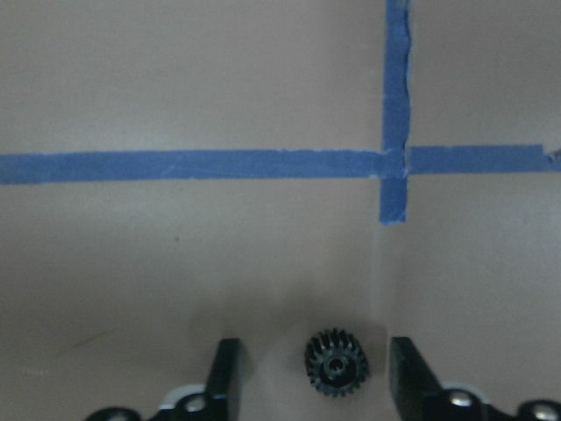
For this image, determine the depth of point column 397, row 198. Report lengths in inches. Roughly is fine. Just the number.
6
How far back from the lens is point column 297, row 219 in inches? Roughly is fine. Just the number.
6
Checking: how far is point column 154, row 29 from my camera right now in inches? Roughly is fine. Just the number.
5
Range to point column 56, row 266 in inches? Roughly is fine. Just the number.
6
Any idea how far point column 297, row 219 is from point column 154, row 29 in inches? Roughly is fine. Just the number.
3
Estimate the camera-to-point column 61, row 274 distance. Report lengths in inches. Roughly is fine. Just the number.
6
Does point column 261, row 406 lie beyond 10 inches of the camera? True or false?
False
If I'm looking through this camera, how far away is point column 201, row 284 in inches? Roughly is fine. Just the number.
6
